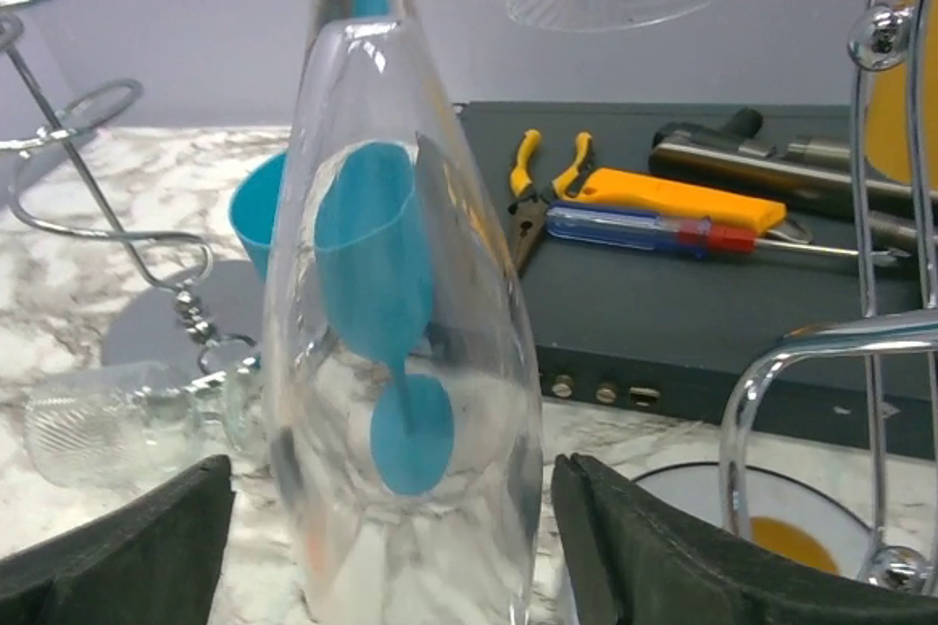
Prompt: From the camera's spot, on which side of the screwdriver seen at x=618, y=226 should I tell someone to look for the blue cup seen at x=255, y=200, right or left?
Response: left

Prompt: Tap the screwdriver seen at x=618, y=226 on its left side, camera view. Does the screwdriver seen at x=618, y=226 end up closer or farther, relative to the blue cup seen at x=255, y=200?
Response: farther

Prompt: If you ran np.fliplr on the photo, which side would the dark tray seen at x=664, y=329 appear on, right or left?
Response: left

